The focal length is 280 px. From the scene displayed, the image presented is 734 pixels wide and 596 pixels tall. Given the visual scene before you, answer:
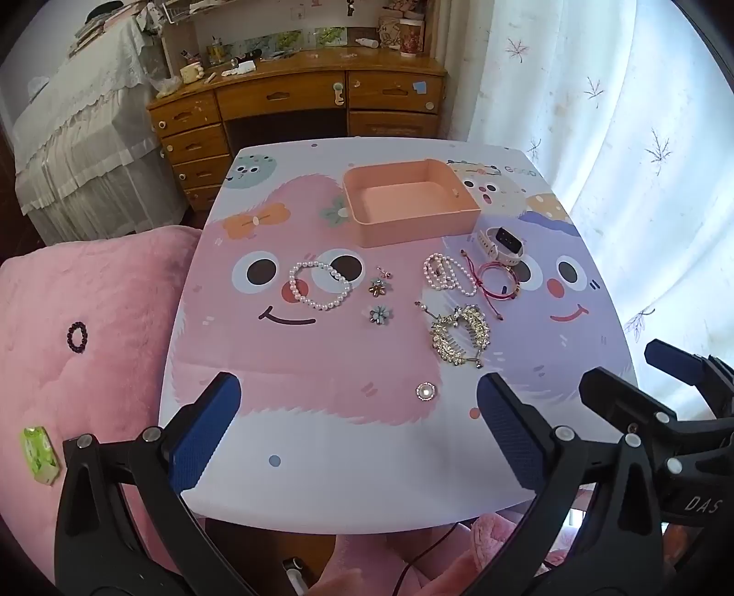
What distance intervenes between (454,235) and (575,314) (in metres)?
0.223

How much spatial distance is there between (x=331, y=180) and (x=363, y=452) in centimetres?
41.4

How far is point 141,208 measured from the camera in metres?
1.036

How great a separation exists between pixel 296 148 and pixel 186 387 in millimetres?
484

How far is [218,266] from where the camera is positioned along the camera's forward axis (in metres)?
0.367

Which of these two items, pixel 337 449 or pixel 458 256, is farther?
pixel 458 256

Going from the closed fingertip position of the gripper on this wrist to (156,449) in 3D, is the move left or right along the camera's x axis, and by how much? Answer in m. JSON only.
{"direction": "left", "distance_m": 0.059}

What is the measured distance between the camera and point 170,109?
30.27 inches

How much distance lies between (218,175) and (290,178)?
0.871 metres

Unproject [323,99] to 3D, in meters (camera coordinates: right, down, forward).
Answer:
(-0.131, -0.669, 0.835)

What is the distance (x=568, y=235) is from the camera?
405 mm

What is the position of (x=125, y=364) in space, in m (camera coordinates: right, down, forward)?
(-0.485, 0.159, 0.419)

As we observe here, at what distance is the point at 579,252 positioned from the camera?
385mm

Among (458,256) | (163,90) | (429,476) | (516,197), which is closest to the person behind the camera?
(429,476)

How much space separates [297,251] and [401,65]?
832mm

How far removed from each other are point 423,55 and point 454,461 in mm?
1340

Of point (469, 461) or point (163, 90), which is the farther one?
point (163, 90)

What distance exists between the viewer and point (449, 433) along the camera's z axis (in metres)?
0.254

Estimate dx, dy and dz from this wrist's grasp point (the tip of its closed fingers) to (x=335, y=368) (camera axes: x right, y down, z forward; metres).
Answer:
(-0.027, 0.052, 0.163)

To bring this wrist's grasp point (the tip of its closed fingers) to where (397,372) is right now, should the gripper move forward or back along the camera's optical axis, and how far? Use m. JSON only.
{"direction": "forward", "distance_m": 0.161}

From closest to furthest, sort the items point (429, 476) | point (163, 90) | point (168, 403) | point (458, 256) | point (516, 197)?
point (429, 476), point (168, 403), point (458, 256), point (516, 197), point (163, 90)

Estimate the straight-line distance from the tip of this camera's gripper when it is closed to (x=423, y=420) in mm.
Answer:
180

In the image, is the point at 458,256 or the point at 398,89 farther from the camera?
the point at 398,89

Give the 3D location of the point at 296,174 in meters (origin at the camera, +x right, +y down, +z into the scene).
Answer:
(-0.116, -0.205, 0.474)

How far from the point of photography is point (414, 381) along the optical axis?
0.285 metres

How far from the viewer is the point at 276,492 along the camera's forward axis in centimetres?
22.1

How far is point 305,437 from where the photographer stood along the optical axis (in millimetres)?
254
